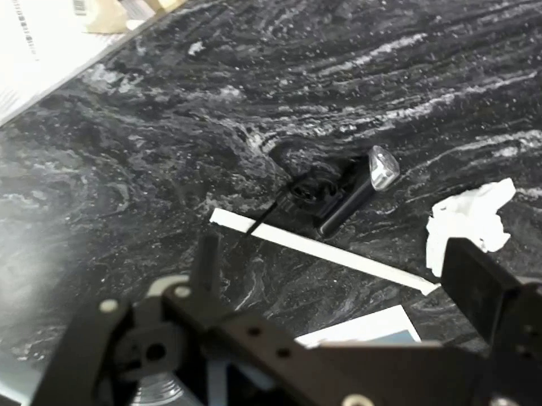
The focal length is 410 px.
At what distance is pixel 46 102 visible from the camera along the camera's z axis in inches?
12.38

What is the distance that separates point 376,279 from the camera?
1.541ft

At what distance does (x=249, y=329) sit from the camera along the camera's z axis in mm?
91

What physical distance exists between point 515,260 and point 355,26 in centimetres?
31.9

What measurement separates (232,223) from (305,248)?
0.268 ft

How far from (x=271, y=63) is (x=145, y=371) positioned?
0.243 m

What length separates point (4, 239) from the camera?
408mm

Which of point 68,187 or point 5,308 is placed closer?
point 68,187

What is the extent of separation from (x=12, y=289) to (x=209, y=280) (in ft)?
1.442

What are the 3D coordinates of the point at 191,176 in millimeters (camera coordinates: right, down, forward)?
(-71, -23, 367)

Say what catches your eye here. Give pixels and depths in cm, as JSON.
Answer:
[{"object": "crumpled tissue", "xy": [468, 217], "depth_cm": 36.9}, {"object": "white strip", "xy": [333, 255], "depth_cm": 43.7}]

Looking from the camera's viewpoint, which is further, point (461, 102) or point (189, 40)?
point (461, 102)

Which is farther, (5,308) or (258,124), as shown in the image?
(5,308)

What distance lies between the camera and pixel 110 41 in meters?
0.409

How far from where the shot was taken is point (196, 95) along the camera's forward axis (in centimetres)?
31.6

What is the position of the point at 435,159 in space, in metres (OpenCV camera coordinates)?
(0.142, -0.038, 0.368)

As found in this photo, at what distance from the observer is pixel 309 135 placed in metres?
0.344

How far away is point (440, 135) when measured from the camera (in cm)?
35.1
